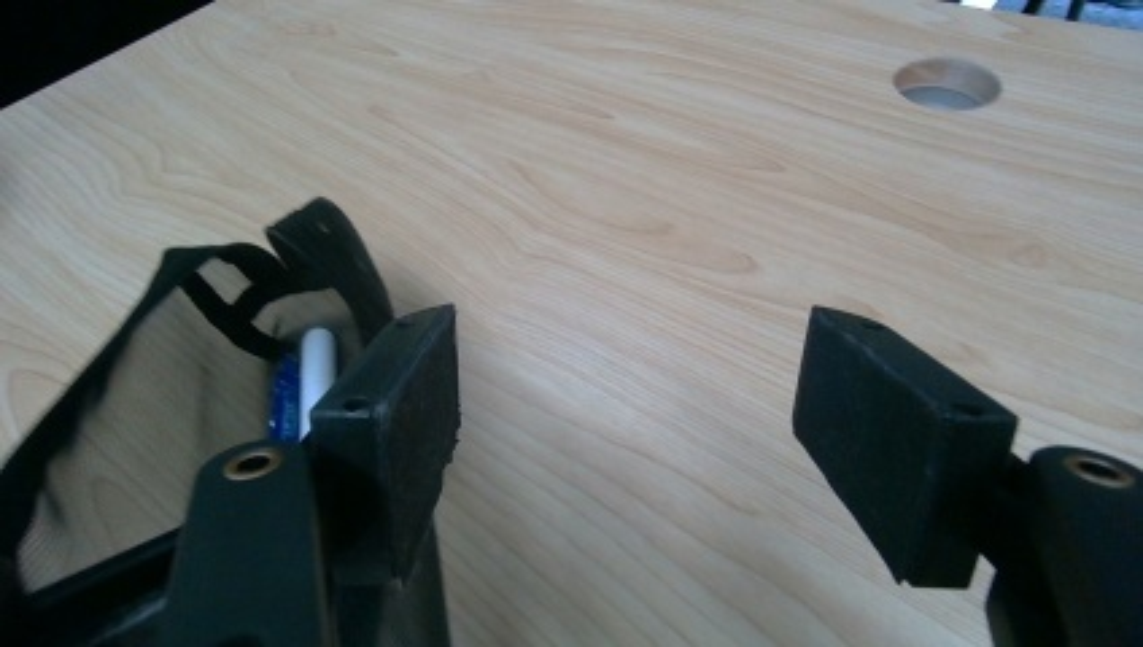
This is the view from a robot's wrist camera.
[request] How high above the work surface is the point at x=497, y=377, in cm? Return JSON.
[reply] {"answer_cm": 0.0}
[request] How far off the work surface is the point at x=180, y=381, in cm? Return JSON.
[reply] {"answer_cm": 3.8}
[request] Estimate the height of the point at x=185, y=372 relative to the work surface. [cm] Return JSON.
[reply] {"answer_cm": 3.8}
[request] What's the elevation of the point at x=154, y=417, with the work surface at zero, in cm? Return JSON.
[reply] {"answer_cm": 4.3}
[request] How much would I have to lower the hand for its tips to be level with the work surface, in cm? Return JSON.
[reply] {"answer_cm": 9.4}
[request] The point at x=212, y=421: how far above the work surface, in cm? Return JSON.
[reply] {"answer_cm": 1.7}
